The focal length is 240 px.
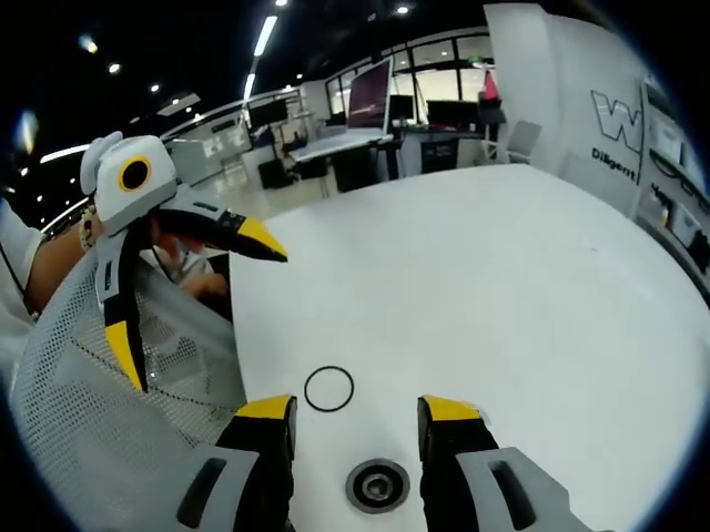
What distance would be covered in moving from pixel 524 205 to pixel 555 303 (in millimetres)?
318

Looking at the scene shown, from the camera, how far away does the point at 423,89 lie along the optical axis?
229.6cm

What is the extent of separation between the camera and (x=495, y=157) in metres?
1.636

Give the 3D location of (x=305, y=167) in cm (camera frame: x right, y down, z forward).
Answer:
(-60.0, -129.4, 242.8)

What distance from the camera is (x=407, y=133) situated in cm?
155.2

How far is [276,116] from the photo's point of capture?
2135 millimetres

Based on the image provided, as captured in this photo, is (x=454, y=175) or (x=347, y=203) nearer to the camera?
(x=347, y=203)

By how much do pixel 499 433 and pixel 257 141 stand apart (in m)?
3.260

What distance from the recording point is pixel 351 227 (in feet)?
1.293

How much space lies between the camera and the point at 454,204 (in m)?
0.434

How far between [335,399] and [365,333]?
0.074 m

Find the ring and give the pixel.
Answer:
(331, 389)

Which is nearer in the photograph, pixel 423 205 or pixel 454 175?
pixel 423 205

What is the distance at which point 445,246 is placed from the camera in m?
0.324

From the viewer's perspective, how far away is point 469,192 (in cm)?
48.1

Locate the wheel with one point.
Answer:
(377, 484)

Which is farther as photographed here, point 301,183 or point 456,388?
point 301,183

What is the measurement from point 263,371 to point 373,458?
0.131 meters

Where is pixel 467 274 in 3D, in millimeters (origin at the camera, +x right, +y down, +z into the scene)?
(139, -8, 275)
